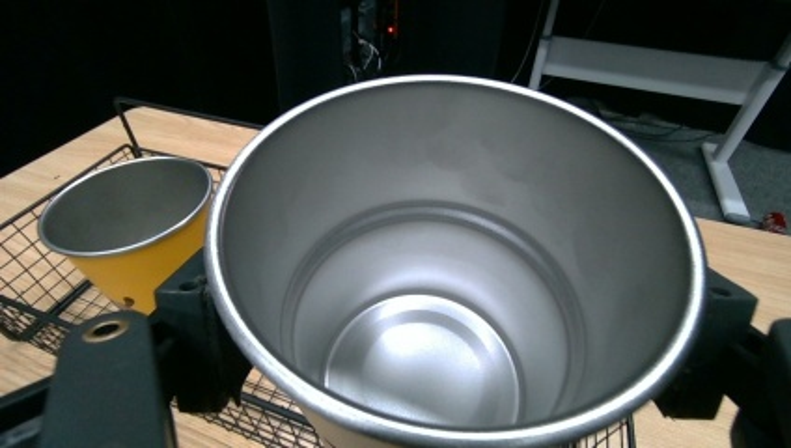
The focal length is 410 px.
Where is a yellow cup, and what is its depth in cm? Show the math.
Location: (122, 221)
Endpoints: (86, 276), (174, 160)
Apparent span = √((174 - 86)² + (276 - 160)²) = 146 px
Physical span ≈ 8.4 cm
Depth = focal length · physical span / apparent span = 410 · 8.4 / 146 = 23.6 cm
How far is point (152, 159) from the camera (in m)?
0.247
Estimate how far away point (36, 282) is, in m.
0.319
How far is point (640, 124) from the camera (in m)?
1.787
